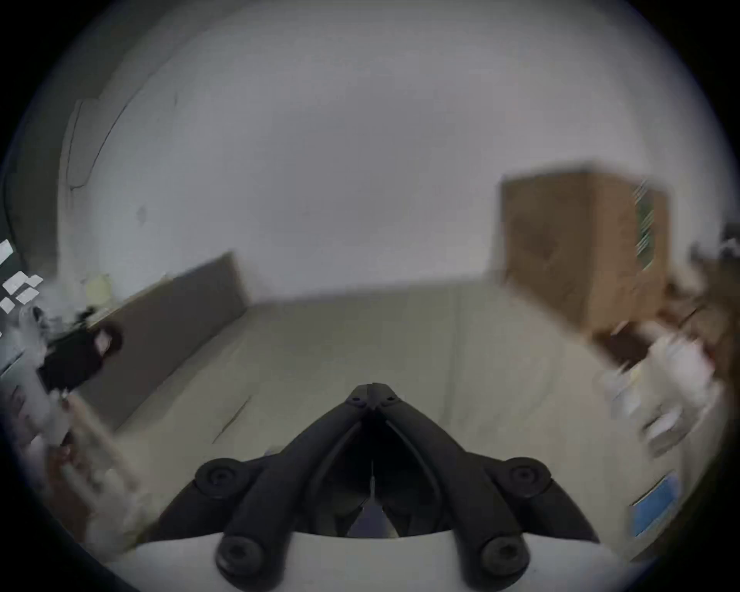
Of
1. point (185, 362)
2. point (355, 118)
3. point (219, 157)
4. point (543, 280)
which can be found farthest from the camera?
point (219, 157)

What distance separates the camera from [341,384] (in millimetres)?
512

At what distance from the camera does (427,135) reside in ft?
2.61

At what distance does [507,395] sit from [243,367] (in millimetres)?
763

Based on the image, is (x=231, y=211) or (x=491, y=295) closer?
(x=491, y=295)

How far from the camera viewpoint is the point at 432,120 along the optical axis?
76.1 centimetres

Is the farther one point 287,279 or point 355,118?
point 287,279

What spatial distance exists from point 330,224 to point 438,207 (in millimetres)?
520

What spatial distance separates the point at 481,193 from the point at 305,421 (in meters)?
1.10

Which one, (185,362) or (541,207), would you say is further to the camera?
(185,362)

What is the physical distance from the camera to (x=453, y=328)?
0.65m

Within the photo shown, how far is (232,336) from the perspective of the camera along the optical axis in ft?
2.89

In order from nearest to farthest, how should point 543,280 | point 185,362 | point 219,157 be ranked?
point 543,280 < point 185,362 < point 219,157

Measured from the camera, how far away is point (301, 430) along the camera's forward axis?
1.278 feet

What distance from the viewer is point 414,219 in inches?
37.91

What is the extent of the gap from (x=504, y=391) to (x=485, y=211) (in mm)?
832

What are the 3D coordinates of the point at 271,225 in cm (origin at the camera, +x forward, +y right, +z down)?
(106.5, -53.1, -38.1)

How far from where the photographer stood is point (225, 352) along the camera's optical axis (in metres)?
0.75

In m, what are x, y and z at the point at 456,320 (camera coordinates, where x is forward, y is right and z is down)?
(0.685, 0.288, 0.080)

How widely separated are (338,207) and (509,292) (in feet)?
2.83

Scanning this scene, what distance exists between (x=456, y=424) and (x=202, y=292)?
1198 mm

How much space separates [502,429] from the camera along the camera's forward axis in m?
0.30

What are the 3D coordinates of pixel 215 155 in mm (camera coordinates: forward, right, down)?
(921, -929, -849)
